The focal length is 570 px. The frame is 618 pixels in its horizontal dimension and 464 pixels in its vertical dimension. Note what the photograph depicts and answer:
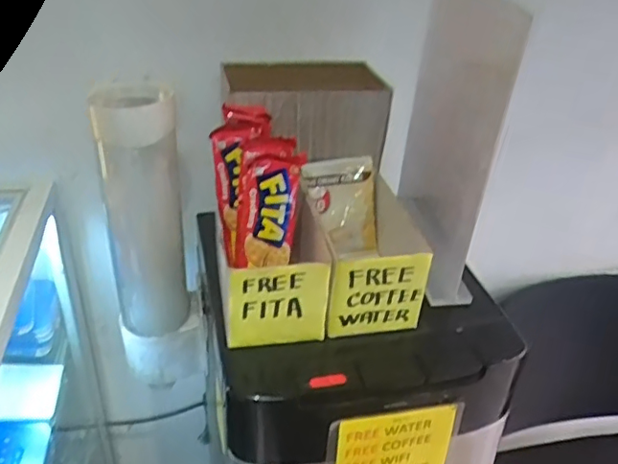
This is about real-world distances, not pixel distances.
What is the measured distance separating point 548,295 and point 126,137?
34.69 inches

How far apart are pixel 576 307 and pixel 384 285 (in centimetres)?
78.1

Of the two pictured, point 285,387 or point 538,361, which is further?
point 538,361

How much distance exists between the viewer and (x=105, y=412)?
3.224 feet

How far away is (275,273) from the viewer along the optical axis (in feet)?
1.696

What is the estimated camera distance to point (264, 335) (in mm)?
548

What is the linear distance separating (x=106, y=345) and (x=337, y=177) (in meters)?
0.523

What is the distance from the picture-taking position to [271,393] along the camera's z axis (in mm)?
515

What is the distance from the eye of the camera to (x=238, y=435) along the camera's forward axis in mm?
538

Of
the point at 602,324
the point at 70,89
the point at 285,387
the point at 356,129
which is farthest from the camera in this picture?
the point at 602,324

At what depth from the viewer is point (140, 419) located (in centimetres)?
101.4

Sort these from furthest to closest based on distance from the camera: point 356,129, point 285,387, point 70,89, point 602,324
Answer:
point 602,324 → point 70,89 → point 356,129 → point 285,387

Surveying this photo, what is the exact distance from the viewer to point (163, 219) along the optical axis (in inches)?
24.98

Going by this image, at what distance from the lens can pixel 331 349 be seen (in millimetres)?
556

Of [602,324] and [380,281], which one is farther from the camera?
[602,324]

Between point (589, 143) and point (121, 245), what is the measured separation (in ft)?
1.897

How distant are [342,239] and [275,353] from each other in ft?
0.642

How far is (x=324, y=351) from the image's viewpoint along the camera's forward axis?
552 mm

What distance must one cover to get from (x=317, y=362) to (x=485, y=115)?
0.332m

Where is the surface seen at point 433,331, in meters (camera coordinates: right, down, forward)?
(0.131, 0.104, 0.600)

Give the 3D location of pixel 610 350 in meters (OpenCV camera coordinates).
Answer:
(0.660, 0.259, 1.248)

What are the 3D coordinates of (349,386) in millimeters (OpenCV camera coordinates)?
(37, 143, 529)

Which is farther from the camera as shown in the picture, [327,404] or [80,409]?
[80,409]
